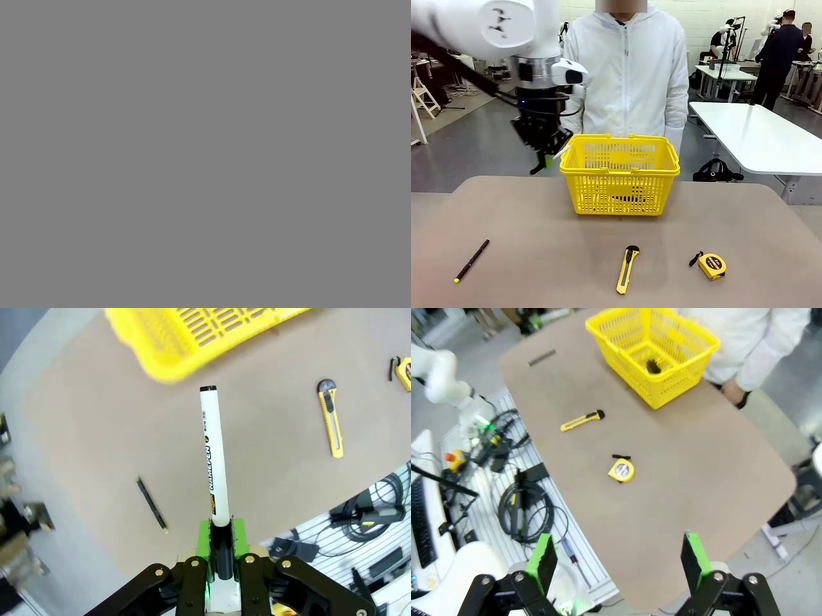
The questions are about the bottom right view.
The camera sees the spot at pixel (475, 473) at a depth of 0.885 metres.
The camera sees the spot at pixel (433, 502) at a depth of 0.791 metres.
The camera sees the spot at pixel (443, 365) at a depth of 0.606 metres.
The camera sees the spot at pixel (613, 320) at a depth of 0.670 metres.
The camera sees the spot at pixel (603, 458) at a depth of 0.662 metres.
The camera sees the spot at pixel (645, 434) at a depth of 0.670 metres.
